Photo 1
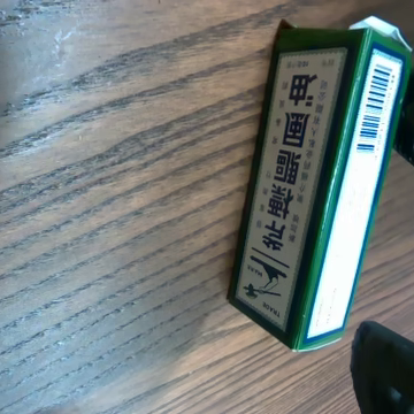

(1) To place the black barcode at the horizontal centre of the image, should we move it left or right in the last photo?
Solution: left
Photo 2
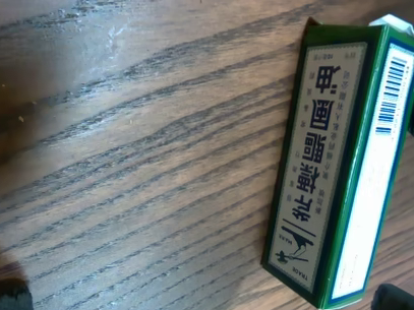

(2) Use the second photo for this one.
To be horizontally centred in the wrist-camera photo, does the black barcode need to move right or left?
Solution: left
